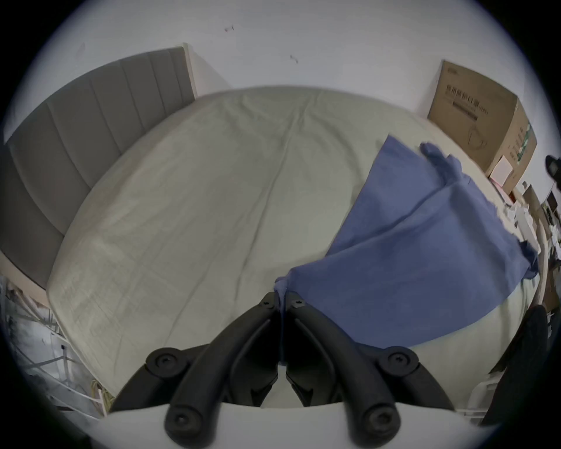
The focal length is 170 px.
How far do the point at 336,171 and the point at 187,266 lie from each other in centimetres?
22.2

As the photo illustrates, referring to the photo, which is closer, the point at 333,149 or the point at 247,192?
the point at 247,192

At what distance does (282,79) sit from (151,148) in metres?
0.79

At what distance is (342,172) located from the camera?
0.22 meters

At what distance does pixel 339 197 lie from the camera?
0.630 feet

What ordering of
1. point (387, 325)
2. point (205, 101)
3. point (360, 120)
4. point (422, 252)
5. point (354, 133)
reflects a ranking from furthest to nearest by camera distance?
point (205, 101) > point (360, 120) > point (354, 133) > point (422, 252) > point (387, 325)

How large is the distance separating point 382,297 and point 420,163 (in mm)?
311

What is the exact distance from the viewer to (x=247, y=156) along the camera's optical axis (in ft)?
0.81

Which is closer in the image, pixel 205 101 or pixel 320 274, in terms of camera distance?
pixel 320 274

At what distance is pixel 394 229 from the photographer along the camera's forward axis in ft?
0.54

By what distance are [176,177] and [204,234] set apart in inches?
5.37

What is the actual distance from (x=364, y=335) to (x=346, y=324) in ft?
0.07

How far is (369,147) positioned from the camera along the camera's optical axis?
0.27 m

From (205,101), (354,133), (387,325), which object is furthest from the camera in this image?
(205,101)

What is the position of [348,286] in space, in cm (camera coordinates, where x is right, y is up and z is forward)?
(6.1, -5.5, 13.7)

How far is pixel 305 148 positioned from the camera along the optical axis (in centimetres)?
25.9

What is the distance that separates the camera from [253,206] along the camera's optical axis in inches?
7.31

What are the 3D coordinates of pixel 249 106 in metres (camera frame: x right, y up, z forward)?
(-0.097, 0.368, 0.427)

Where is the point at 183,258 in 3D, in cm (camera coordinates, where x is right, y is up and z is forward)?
(-9.8, -3.3, 14.8)

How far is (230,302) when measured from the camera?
12.5 centimetres

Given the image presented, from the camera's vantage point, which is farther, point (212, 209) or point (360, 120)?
point (360, 120)

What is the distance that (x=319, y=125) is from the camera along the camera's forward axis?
322mm
